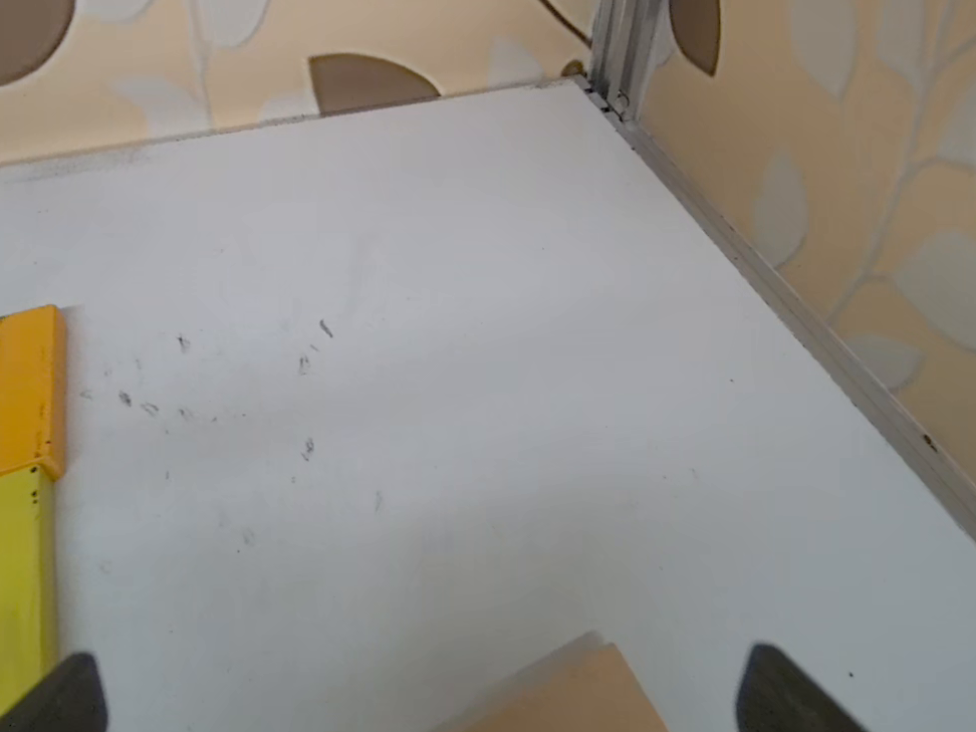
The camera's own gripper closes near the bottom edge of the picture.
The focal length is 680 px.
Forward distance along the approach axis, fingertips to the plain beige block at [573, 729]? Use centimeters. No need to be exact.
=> 7 centimeters
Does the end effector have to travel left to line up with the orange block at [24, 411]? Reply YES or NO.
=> YES
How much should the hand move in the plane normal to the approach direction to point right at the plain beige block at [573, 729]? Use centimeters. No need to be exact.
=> Right: 5 centimeters, down: 12 centimeters
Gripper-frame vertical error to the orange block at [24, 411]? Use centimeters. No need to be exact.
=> Down: 8 centimeters
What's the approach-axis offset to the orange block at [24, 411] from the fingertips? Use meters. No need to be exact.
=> 0.18 meters
